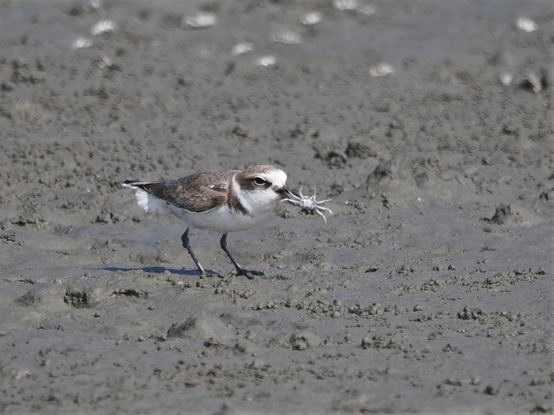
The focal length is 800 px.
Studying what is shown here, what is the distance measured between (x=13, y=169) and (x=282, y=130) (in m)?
4.00

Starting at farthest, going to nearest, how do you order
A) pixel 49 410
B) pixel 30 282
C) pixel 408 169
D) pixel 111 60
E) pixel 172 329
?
pixel 111 60, pixel 408 169, pixel 30 282, pixel 172 329, pixel 49 410

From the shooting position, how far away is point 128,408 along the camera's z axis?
5074 millimetres

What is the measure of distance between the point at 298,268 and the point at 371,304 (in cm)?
130

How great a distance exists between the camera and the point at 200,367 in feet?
18.5

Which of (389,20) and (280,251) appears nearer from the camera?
(280,251)

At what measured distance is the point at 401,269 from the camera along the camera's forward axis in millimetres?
8117

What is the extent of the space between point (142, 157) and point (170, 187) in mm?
2832

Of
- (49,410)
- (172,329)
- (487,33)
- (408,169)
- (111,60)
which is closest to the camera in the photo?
(49,410)

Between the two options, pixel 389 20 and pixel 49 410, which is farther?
pixel 389 20

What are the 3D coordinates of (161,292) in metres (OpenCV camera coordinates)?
(-1.07, 0.78, 7.40)

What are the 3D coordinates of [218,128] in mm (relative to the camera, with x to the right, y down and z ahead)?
(-883, -1197, 12133)

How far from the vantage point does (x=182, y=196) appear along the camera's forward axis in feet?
26.9

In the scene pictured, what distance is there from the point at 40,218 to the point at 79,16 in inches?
321

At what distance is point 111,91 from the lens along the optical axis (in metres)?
13.0

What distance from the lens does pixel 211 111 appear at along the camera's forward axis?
12781 mm

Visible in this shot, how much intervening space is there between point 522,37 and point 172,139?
9.50m

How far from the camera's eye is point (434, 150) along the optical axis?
468 inches

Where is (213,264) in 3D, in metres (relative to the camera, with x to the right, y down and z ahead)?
(-0.71, 0.64, 8.92)

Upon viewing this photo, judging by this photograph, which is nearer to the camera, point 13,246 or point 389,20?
point 13,246

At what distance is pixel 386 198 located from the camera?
10000 millimetres

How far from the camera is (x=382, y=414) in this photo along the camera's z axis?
5051mm

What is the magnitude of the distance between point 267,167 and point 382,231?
7.26 ft
